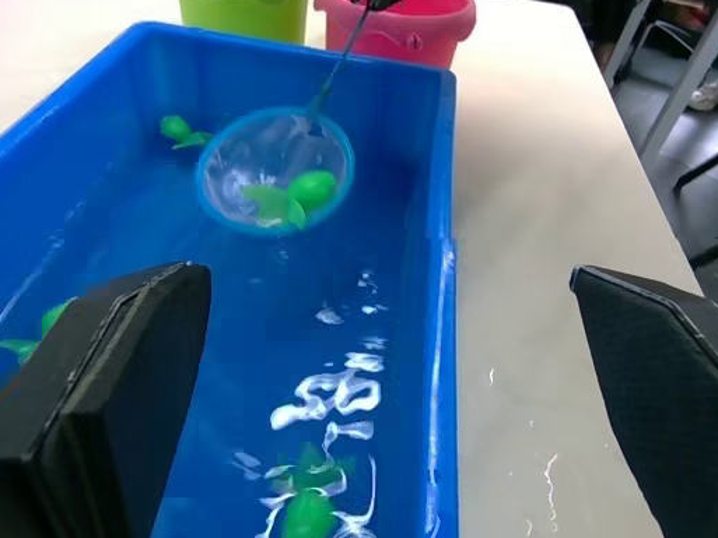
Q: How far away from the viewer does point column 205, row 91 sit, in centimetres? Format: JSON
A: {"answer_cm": 34.2}
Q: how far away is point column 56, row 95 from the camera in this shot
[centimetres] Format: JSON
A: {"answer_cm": 26.2}
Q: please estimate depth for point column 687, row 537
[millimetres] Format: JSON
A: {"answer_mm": 69}
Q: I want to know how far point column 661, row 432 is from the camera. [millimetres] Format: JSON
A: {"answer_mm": 74}
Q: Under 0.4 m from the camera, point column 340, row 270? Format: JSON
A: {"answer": true}
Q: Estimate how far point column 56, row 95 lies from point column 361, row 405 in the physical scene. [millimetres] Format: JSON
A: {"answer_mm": 204}
